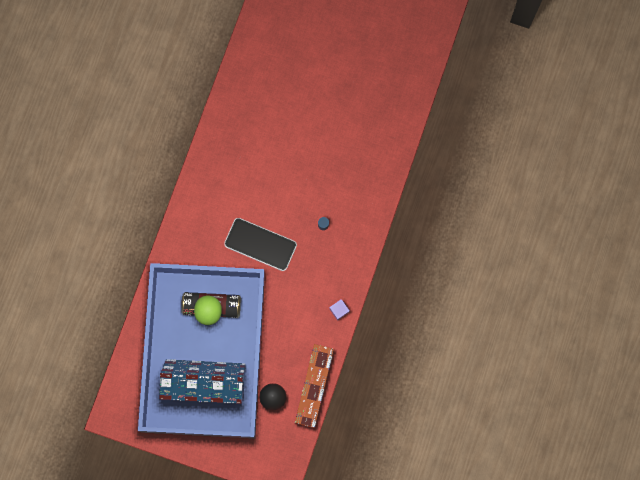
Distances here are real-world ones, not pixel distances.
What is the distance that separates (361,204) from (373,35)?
416 millimetres

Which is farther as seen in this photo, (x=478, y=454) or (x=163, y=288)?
(x=478, y=454)

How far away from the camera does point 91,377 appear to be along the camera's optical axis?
4070 mm

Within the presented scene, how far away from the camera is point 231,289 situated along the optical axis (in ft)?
11.221

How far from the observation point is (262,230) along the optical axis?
3.441m

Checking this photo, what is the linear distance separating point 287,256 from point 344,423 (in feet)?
2.598

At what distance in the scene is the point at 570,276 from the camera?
13.563 ft

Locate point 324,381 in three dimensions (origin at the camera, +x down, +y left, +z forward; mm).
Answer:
(322, -10, 3349)

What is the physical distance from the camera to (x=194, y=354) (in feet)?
11.127

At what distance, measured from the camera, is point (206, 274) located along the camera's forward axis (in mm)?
3418

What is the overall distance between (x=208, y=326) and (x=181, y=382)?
0.186 m

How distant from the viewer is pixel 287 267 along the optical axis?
342.9cm

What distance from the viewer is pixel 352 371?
13.385 ft

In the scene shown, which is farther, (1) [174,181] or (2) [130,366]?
(1) [174,181]

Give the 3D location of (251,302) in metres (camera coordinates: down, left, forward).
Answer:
(0.145, 0.159, 3.415)

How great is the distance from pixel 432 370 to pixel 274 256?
0.840 m

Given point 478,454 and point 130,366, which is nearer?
point 130,366
